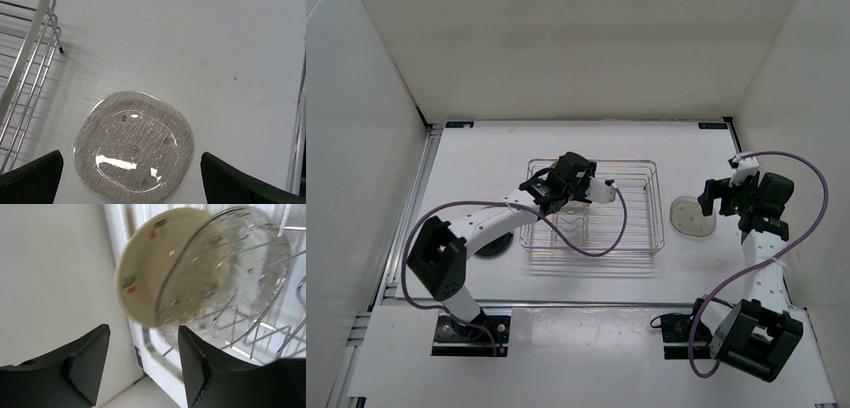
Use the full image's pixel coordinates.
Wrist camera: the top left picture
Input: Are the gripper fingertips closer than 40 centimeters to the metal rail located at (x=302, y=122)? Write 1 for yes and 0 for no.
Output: 1
